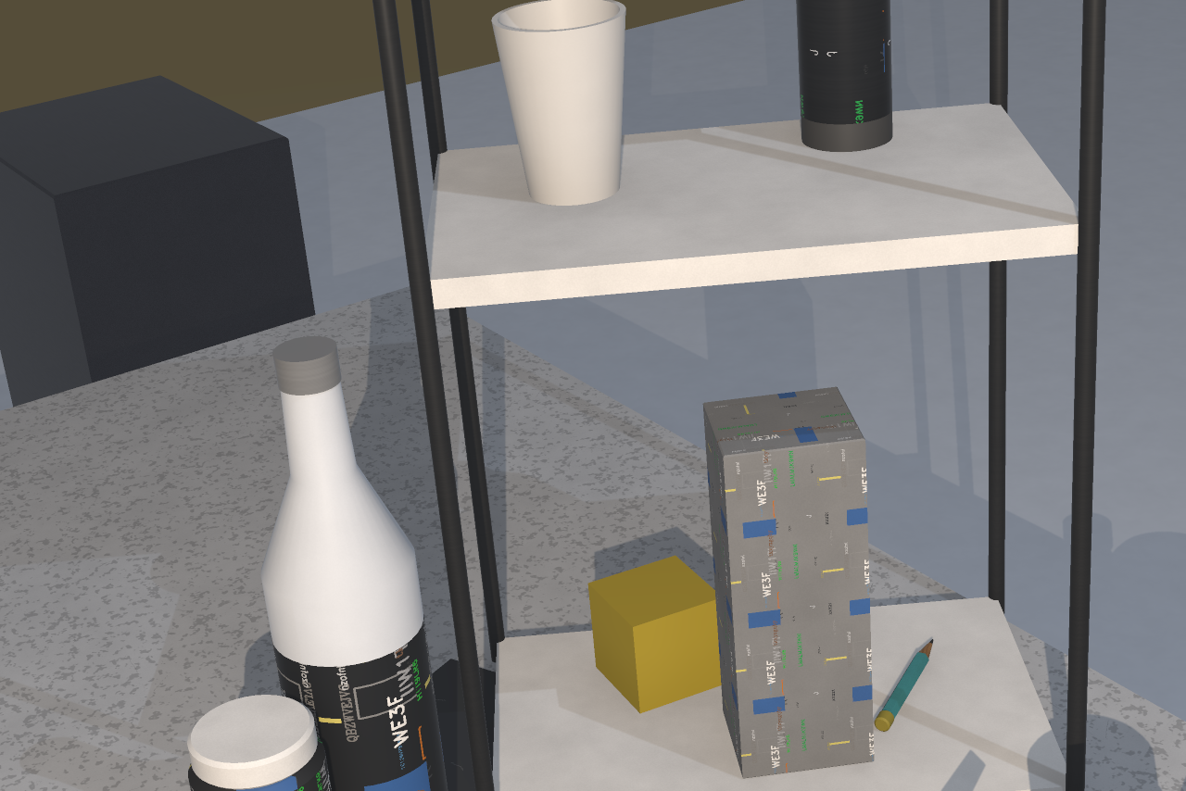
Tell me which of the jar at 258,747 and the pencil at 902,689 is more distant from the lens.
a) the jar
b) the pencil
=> b) the pencil
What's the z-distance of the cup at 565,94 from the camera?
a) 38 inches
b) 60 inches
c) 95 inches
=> a) 38 inches
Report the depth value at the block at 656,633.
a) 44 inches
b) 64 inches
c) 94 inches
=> a) 44 inches
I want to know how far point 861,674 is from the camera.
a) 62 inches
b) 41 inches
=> b) 41 inches
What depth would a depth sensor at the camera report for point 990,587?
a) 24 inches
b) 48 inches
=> b) 48 inches
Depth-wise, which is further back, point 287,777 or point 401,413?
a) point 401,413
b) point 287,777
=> a) point 401,413
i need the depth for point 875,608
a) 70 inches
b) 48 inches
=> b) 48 inches
